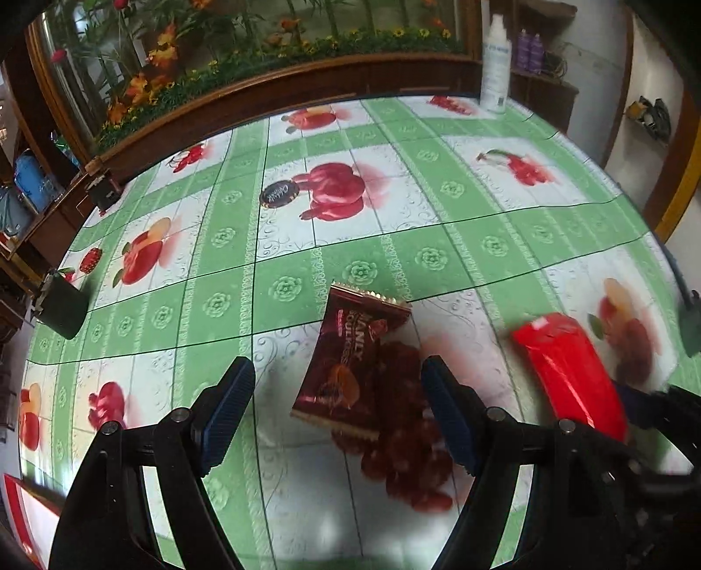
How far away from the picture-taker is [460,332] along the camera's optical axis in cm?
14.0

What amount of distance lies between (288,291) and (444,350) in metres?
0.102

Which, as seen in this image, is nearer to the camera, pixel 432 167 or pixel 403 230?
pixel 403 230

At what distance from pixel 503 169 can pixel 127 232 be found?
1.437 feet

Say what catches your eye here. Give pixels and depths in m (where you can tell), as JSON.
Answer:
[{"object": "dark brown snack packet", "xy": [351, 364]}, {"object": "red tray", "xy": [18, 504]}, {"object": "small dark oval wrapper", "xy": [279, 193], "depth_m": 0.231}]

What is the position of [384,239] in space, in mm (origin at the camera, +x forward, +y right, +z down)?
(186, 33, -34)

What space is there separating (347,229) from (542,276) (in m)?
0.148

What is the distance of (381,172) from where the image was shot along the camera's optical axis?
23.2 centimetres

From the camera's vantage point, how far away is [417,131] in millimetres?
273

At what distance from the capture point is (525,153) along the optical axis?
0.236 metres

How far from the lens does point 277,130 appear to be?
32.4 cm

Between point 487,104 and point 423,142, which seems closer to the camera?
point 423,142

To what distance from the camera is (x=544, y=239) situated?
0.165 metres

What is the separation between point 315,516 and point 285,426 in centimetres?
5.2

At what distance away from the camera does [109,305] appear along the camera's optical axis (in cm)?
19.6

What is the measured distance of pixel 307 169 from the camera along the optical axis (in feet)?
0.825

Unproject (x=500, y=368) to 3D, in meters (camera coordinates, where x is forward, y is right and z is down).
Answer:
(0.124, 0.089, 0.044)

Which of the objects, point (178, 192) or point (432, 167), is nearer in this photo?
point (432, 167)
